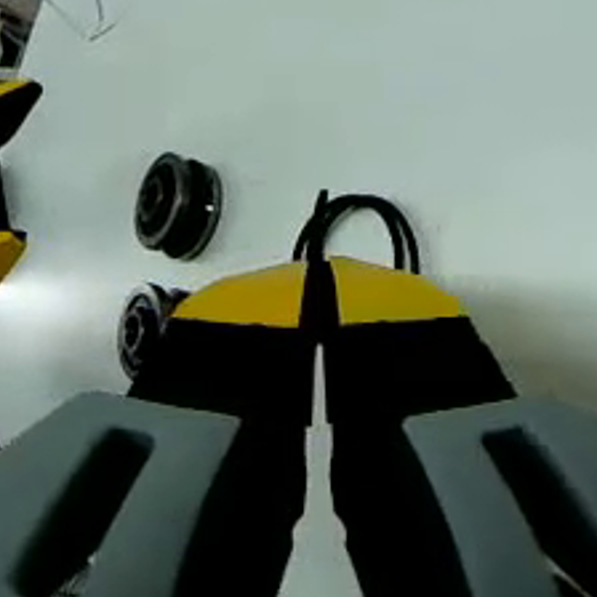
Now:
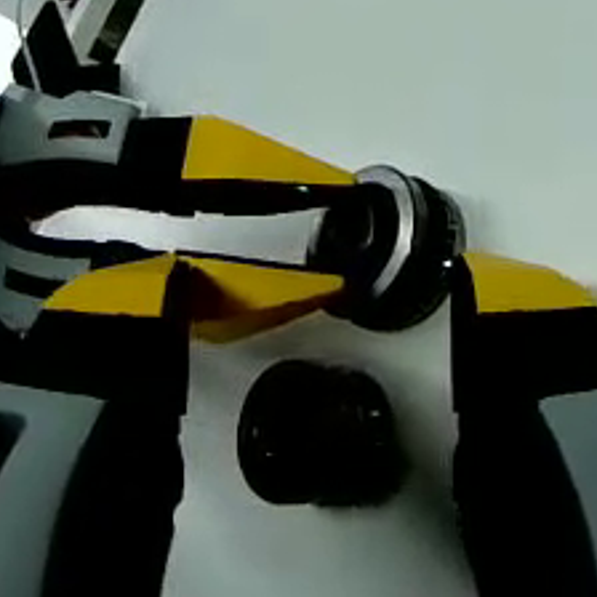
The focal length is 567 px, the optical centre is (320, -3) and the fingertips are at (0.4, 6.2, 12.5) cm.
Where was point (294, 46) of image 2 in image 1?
[125, 104]
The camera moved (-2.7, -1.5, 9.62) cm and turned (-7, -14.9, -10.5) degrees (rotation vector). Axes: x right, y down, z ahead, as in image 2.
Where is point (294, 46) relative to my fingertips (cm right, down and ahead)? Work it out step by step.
Same point in image 1: (125, 104)
Lens distortion: too large to triangulate
Estimated depth ≈ 27.2 cm
Right of the camera = (x - centre x) × depth / focal length = (294 - 320) × 27.2 / 567 = -1.2 cm
Down from the camera = (y - centre y) × depth / focal length = (46 - (-3)) × 27.2 / 567 = 2.4 cm
From the fingertips = (right, down, depth) - fingertips = (-1.2, 2.4, 27.2) - (0.4, 6.2, 12.5) = (-1.6, -3.8, 14.7) cm
Between the fingers? no
